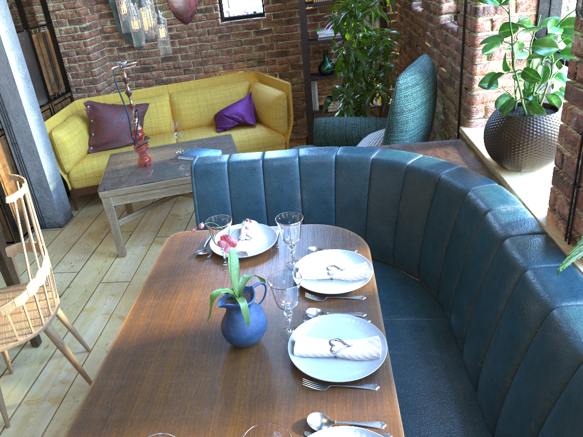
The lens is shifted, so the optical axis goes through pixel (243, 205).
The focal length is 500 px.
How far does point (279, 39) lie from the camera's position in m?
4.55

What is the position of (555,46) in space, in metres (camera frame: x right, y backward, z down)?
(0.99, -1.60, -0.51)

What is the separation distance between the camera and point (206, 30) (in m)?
4.61

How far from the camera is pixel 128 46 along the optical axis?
15.6 ft

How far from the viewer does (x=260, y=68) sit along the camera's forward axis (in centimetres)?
469

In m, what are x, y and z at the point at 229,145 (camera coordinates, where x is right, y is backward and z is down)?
(-0.10, -3.60, -0.43)

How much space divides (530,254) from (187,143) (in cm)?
276

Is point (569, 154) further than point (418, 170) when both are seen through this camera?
No

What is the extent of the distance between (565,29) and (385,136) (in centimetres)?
96

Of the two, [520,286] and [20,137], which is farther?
[20,137]

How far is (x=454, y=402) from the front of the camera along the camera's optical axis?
1.55 meters

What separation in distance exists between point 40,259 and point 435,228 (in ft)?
8.78

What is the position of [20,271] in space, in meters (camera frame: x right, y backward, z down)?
(-1.51, -3.39, 0.45)

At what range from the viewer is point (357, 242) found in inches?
74.7

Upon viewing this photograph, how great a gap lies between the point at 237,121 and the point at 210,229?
8.87 ft

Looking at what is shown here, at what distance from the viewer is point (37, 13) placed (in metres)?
4.37

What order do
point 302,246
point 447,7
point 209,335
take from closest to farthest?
point 209,335
point 302,246
point 447,7

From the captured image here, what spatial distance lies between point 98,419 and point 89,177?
304cm

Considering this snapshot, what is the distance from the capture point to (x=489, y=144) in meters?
1.90

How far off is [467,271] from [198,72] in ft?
11.8

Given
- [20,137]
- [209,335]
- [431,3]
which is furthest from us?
[20,137]

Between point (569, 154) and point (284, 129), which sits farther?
point (284, 129)

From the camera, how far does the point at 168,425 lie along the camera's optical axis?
124 cm
